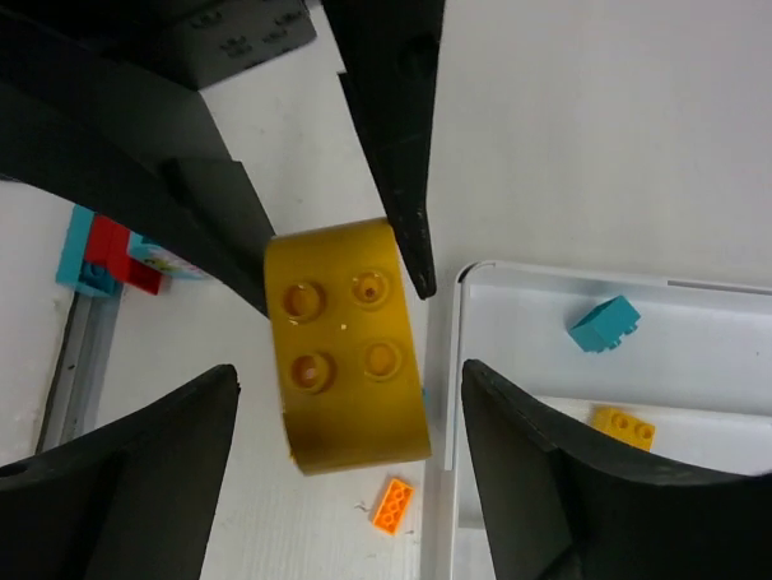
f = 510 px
The white tray at (691, 372) lands on which side, right or left, if the image is flipped top-to-bottom?
Right
Were the white tray at (691, 372) exchanged with an item placed at the very middle of the picture, in which direction, left or right, would the item be carried?
Right
